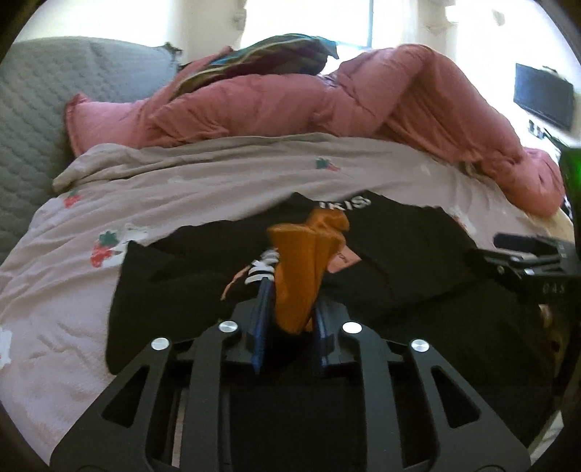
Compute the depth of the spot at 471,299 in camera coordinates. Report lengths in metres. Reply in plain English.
Along the camera's viewing axis, the spot at 471,299 is 0.184 metres out.
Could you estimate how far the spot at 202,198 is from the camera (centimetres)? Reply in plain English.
The distance between the lens and the spot at 202,198 is 32.7 centimetres.
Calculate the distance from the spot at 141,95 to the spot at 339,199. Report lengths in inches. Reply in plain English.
The spot at 141,95 and the spot at 339,199 sit about 44.7 inches from each other.
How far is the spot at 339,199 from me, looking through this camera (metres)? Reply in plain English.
From the viewpoint of this photo, the spot at 339,199 is 0.352 metres away.
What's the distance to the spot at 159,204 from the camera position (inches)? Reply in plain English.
The camera is separated from the spot at 159,204 by 12.5 inches.
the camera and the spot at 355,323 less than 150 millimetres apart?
yes
